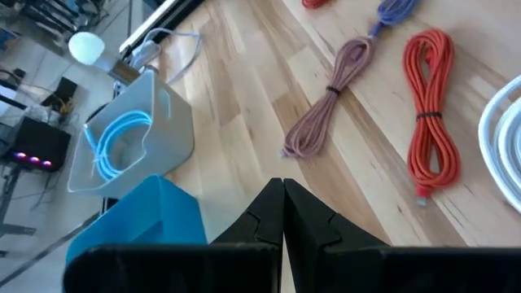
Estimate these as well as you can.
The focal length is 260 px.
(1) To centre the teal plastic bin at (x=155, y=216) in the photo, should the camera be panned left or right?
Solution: left
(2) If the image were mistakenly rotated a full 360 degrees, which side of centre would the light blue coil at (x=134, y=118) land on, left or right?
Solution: left
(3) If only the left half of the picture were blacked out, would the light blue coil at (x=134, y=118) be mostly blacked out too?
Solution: yes
